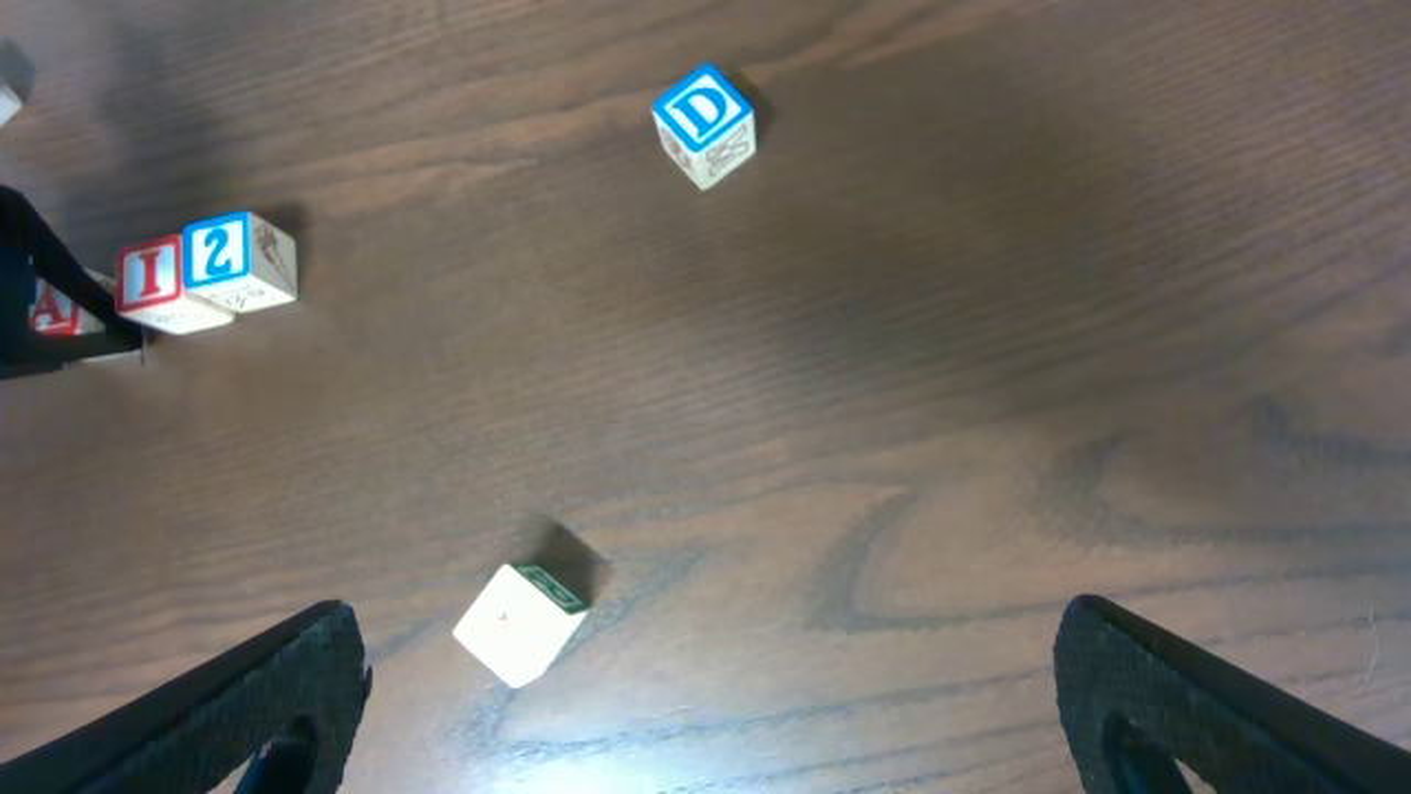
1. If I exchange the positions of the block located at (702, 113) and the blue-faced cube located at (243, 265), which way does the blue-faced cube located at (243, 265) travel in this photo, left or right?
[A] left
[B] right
B
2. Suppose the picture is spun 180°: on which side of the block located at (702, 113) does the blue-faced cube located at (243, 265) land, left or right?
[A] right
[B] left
A
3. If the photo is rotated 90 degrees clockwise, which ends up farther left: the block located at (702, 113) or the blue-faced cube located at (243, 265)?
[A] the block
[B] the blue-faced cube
B
